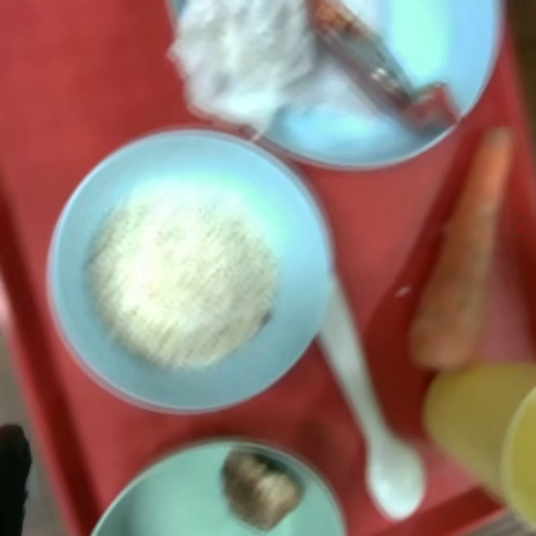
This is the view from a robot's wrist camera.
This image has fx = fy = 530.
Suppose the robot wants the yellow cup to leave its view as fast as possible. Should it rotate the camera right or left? left
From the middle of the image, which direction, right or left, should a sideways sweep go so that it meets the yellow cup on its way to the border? right
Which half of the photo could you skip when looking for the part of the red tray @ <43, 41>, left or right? right
